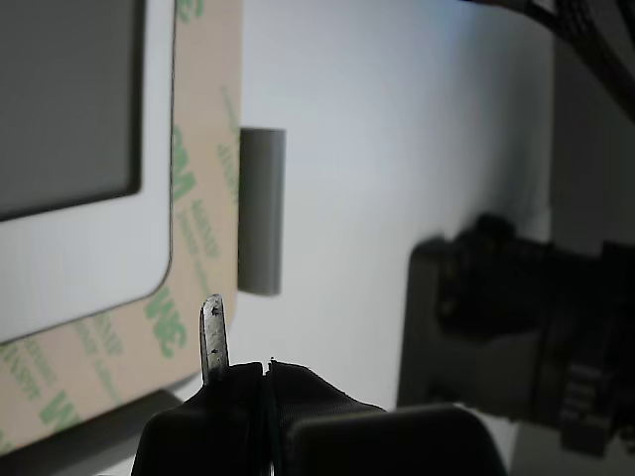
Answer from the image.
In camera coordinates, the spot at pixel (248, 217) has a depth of 235 millimetres.
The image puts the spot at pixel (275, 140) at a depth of 229 millimetres.
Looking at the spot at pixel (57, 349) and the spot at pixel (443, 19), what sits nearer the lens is the spot at pixel (57, 349).
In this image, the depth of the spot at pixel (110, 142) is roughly 183 millimetres.
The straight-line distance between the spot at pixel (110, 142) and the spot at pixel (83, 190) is 16 millimetres.
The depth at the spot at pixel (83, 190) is 178 millimetres.
